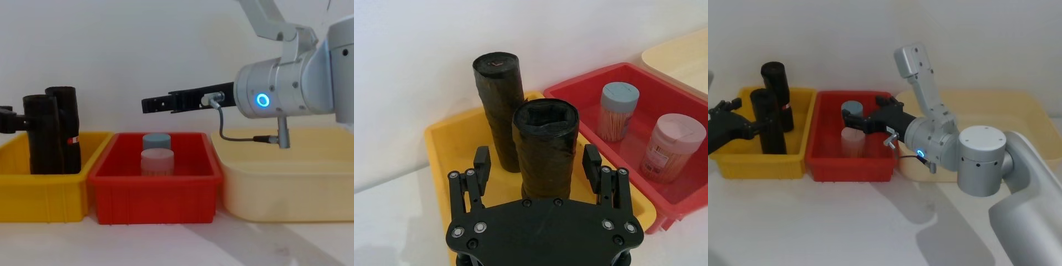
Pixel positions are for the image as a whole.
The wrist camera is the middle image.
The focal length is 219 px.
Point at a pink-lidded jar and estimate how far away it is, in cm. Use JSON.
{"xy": [674, 146], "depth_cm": 24.4}
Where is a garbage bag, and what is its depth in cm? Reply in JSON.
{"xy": [544, 150], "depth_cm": 15.1}
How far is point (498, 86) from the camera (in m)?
0.21
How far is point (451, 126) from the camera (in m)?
0.31
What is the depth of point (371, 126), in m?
0.27
